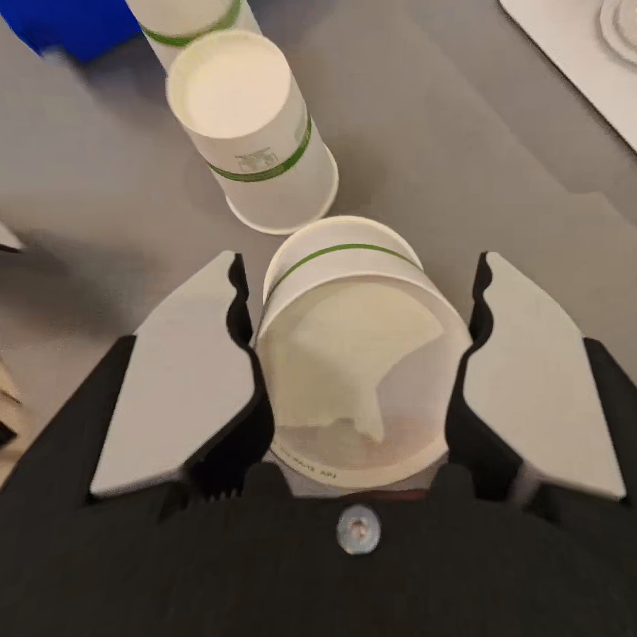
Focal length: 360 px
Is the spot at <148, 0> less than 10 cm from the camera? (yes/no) no
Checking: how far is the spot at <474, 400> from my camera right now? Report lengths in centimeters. 7.0 cm
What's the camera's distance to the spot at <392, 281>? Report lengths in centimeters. 9.1 cm
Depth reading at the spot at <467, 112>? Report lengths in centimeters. 26.4 cm
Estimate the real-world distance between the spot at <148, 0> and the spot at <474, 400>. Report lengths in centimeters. 26.5 cm
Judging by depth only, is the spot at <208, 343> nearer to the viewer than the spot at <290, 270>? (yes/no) yes
